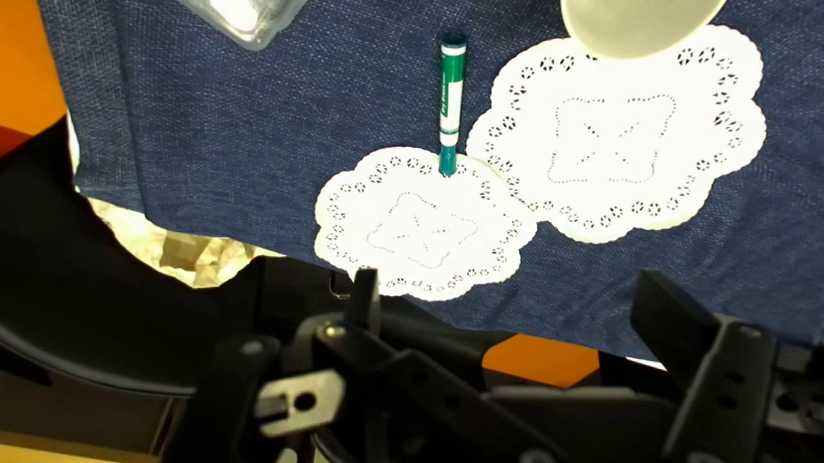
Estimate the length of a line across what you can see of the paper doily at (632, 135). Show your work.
Physical span ≈ 26.2 cm
Endpoints: (466, 150), (765, 124)
Span in the image = √((765 − 466)² + (150 − 124)²) = 300 px
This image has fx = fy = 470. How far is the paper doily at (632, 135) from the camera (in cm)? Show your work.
Distance = focal length × physical span / span in the image = 470 × 26.2 / 300 = 41.0 cm
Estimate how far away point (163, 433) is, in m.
1.366
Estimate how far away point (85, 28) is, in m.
0.363
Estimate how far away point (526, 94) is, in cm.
40.6
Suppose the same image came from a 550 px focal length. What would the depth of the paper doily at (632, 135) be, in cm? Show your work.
Distance = focal length × physical span / span in the image = 550 × 26.2 / 300 = 48.0 cm
